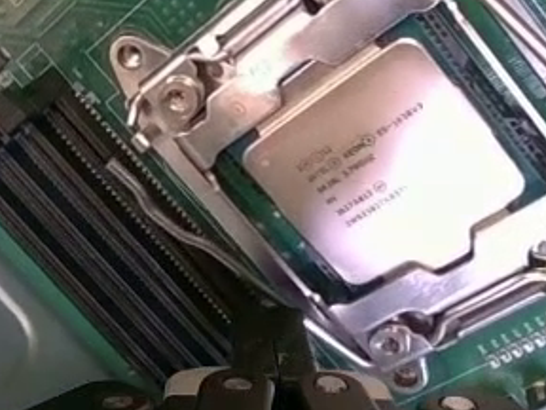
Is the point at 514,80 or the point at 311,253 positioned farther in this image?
the point at 311,253

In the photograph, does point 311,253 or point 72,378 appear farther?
point 72,378

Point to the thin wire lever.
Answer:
[203, 249]

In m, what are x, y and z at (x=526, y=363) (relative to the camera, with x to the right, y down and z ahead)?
(0.055, 0.034, 0.172)

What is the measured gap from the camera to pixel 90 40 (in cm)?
15.4

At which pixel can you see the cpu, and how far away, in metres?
(385, 156), 0.146 metres

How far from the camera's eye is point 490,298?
0.523 feet

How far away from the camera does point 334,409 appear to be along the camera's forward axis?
0.359 feet

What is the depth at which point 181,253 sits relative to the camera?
0.173 m

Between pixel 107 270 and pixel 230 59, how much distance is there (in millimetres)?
62

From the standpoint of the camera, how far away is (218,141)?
151 mm

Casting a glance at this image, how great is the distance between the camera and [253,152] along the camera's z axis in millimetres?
152

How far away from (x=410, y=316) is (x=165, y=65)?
2.92 inches

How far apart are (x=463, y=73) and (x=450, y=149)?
0.048ft

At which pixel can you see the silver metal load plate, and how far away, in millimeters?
(230, 76), 148 millimeters

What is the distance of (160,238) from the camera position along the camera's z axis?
0.562 ft

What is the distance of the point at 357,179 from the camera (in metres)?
0.150

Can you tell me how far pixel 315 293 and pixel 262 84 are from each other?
50 mm

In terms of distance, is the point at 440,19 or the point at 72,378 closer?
the point at 440,19

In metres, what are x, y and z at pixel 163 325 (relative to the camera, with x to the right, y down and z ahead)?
(-0.026, 0.029, 0.182)
